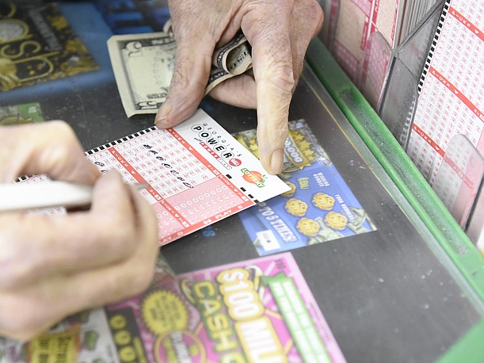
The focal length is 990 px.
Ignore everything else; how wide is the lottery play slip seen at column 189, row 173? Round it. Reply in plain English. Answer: Side to side, the width of the lottery play slip seen at column 189, row 173 is about 3 in.
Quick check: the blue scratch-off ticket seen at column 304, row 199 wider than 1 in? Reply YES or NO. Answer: YES
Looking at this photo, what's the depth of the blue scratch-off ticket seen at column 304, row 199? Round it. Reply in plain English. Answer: From where the picture was taken, the blue scratch-off ticket seen at column 304, row 199 is about 20 in away.
